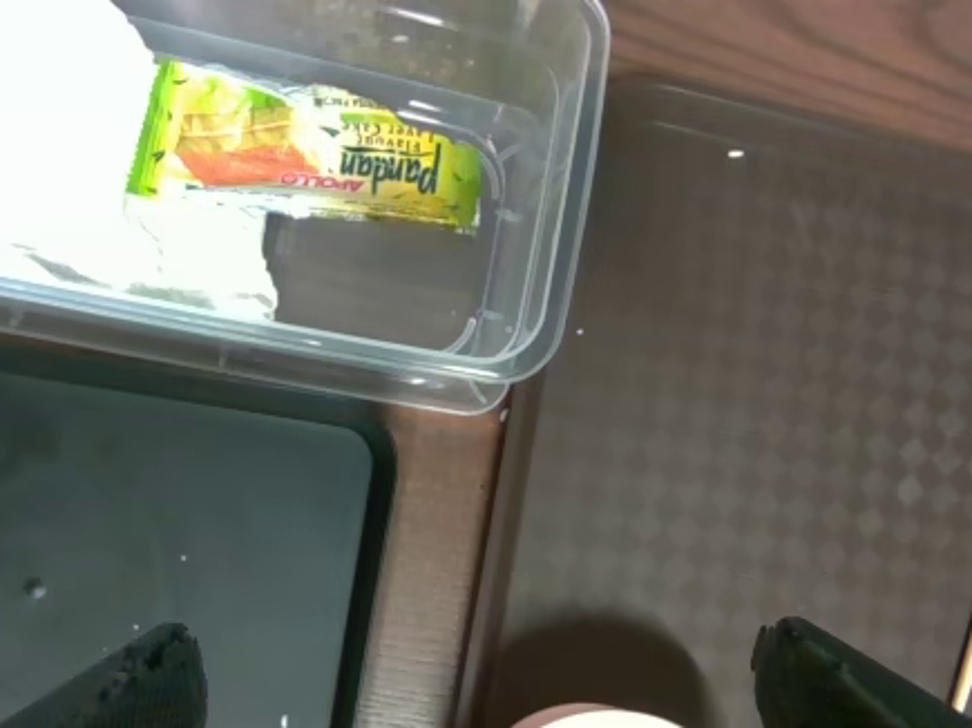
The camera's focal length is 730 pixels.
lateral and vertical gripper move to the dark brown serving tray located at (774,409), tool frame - 13.8 centimetres to the right and 7.7 centimetres down.
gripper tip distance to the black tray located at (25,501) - 26.8 centimetres.
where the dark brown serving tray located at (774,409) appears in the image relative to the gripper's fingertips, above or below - Above.
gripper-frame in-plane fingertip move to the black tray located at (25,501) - 18.2 centimetres to the left and 9.2 centimetres down.
